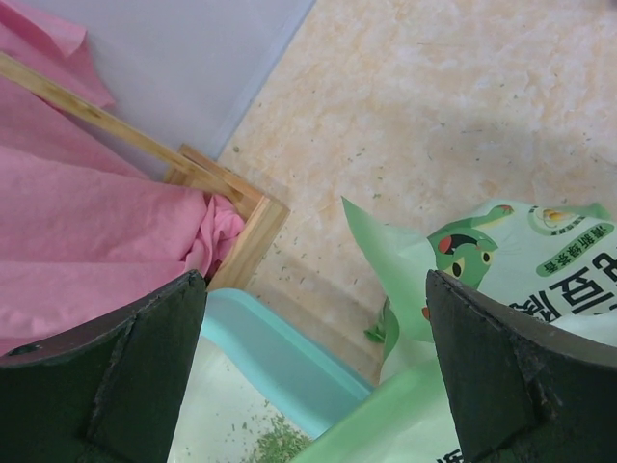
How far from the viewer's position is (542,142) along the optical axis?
416 mm

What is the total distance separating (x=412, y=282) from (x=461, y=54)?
1.222 feet

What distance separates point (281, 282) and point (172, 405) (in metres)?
0.417

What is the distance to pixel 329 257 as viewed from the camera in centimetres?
50.7

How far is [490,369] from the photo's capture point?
0.094 meters

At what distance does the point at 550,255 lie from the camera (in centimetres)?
26.8

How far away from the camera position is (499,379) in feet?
0.292

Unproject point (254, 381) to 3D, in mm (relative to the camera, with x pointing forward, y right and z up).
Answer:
(326, -51, -130)

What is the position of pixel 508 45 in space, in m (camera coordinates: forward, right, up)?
(0.465, 0.244, 0.232)

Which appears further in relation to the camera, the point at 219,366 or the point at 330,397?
the point at 219,366

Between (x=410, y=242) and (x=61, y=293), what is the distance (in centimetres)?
32.3

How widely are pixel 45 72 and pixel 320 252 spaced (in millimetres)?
395

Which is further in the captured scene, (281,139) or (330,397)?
(281,139)

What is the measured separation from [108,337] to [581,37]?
1.804 ft

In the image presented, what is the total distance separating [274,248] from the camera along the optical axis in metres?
0.554

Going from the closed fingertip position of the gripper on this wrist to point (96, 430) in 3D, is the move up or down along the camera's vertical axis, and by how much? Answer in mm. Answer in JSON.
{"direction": "down", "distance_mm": 22}

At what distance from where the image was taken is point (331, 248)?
50.9 centimetres

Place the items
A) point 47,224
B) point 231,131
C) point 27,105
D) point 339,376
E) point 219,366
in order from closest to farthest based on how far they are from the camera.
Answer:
point 339,376 → point 47,224 → point 27,105 → point 219,366 → point 231,131

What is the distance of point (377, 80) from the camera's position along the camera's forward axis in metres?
0.548

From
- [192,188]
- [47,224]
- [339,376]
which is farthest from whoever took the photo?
[192,188]

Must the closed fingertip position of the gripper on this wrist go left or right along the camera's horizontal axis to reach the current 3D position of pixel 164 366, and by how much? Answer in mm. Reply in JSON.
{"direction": "left", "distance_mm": 45}

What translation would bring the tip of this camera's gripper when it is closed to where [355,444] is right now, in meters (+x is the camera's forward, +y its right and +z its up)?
(0.046, 0.021, -0.091)

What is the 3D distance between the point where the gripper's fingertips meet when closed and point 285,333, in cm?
26.7

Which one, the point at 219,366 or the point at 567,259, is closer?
the point at 567,259

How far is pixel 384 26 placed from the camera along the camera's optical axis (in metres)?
0.569

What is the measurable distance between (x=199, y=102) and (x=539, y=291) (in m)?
0.573

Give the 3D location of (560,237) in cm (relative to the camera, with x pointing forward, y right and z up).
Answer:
(26.8, 17.7, -0.4)
